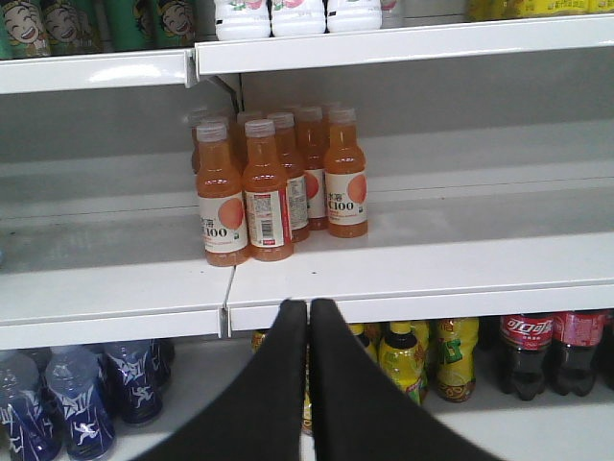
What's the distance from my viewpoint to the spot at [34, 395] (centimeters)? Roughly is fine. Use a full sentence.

The spot at [34, 395] sits 70cm from the camera.

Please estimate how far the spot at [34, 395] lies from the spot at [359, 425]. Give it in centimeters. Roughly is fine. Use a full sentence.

The straight-line distance between the spot at [34, 395] and the spot at [359, 425] is 79cm.

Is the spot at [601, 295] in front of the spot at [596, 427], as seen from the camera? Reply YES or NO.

YES.

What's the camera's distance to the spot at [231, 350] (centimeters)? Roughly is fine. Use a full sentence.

The depth of the spot at [231, 350] is 98cm.

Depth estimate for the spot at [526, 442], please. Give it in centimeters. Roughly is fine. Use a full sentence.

From where the picture was taken, the spot at [526, 442] is about 72cm away.

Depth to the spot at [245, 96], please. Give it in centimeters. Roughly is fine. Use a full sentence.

The camera sees the spot at [245, 96] at a depth of 83cm.

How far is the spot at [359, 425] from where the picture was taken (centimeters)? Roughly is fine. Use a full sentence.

Along the camera's viewing axis, the spot at [359, 425] is 7cm out.

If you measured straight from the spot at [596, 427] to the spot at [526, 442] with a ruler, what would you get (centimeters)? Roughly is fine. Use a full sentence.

As the crow flies, the spot at [596, 427] to the spot at [526, 442] is 12cm.

